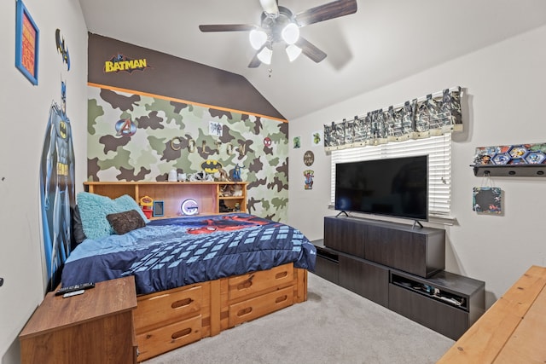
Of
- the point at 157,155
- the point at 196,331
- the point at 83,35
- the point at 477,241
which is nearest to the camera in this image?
the point at 196,331

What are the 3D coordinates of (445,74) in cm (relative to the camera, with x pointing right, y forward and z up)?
(178, 250, 111)

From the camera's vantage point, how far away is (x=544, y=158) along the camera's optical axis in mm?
1883

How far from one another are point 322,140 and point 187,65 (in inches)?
94.0

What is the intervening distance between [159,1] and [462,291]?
12.9 ft

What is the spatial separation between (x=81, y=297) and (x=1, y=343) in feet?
1.35

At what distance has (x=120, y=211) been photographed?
2.34 meters

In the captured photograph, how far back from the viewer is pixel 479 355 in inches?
34.8

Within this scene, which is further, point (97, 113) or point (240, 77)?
point (240, 77)

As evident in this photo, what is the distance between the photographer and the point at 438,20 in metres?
2.17

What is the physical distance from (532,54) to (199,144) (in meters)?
3.72

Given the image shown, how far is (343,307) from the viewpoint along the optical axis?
2463 millimetres

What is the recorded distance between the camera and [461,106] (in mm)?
2367

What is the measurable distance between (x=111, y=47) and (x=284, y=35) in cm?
249

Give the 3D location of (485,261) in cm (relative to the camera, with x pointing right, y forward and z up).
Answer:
(196, 223, -73)

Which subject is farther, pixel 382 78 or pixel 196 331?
pixel 382 78

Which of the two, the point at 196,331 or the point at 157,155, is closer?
the point at 196,331

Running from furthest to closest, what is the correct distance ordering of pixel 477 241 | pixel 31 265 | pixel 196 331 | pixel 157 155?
pixel 157 155, pixel 477 241, pixel 196 331, pixel 31 265

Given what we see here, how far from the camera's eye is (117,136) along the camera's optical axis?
3.14m

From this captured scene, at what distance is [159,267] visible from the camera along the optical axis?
5.68 feet

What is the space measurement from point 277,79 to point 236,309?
10.6ft

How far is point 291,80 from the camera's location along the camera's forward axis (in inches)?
145

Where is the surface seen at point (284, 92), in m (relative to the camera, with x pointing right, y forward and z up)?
(0.19, 4.01, 1.48)
